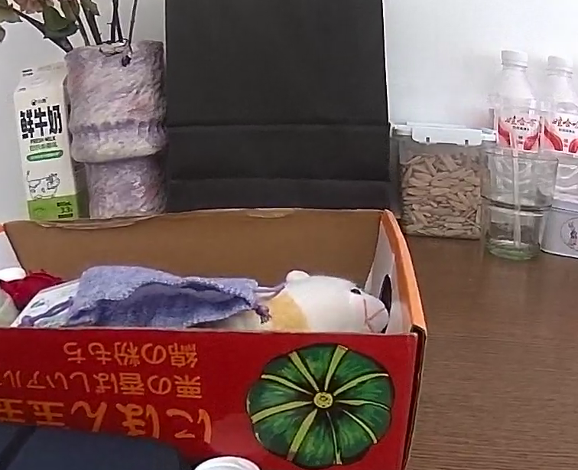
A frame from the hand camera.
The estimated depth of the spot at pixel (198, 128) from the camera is 65.5 cm.
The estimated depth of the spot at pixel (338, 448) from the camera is 22.6 cm.
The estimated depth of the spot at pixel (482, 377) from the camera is 32.1 cm.
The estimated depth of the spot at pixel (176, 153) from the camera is 66.5 cm.
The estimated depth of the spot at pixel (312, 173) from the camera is 64.2 cm.
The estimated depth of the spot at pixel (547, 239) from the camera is 58.9 cm.
